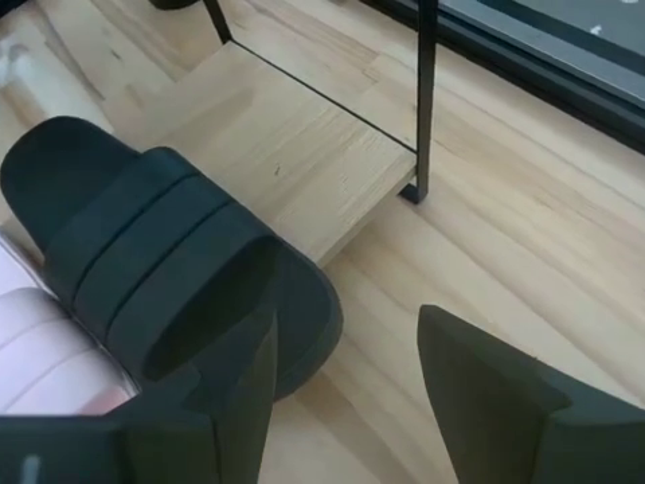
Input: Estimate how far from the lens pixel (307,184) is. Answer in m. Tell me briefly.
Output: About 0.264 metres from the camera.
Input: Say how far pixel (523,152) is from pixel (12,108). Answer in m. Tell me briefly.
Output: 0.492 metres
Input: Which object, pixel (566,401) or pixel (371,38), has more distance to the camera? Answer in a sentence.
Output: Pixel (371,38) sits farther back.
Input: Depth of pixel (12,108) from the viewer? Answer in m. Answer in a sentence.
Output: The depth is 0.448 metres.
